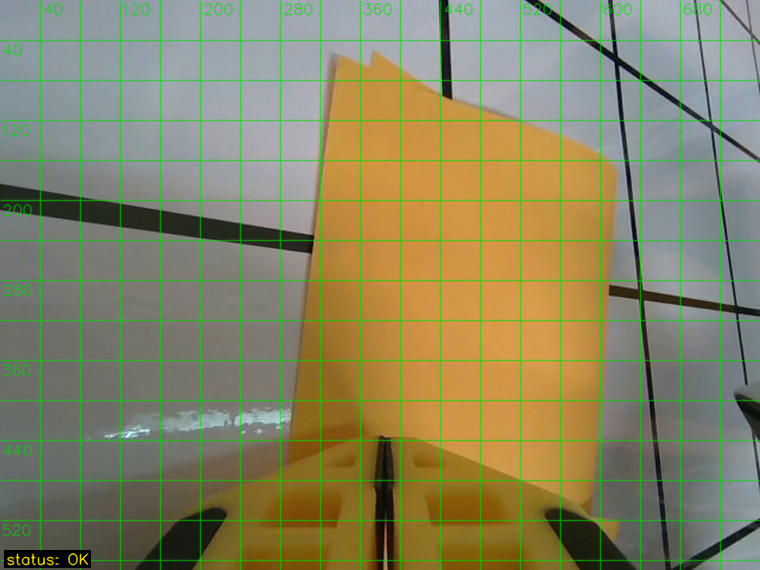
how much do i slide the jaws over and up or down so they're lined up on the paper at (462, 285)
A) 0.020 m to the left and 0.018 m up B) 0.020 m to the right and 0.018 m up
B
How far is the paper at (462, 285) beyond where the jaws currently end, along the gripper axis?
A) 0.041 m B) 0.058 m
A
